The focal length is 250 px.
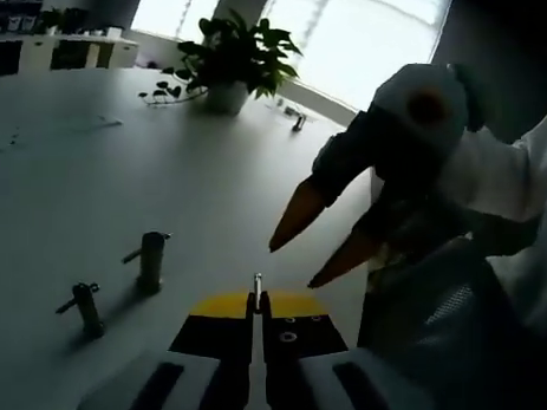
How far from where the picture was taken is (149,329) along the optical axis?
0.181 m

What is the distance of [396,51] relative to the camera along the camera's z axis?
1.766 metres

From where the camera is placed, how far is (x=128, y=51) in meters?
2.218

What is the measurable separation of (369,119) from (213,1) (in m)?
3.260

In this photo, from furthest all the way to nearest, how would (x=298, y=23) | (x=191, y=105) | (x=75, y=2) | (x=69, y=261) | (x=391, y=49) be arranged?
(x=75, y=2)
(x=298, y=23)
(x=391, y=49)
(x=191, y=105)
(x=69, y=261)

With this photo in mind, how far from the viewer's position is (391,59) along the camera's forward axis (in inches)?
71.48

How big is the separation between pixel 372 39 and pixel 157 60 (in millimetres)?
2775

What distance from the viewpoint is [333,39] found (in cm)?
194.5

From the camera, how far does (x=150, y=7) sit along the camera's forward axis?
254.7cm

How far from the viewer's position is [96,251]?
0.213m

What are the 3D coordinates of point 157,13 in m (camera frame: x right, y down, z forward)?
(-1.648, -2.767, 2.553)

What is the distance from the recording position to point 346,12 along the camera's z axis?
5.856 ft

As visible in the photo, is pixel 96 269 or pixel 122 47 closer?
pixel 96 269

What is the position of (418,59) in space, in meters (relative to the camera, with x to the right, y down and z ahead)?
(1.363, -1.266, 1.710)

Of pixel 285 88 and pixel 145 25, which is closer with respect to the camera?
pixel 285 88

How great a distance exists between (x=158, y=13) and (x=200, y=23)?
10.406ft

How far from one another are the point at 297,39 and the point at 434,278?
98.01 inches
